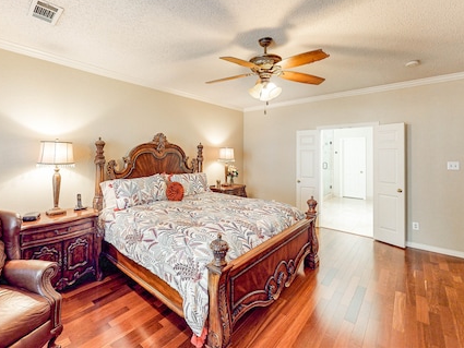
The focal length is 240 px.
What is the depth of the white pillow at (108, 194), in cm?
312.7
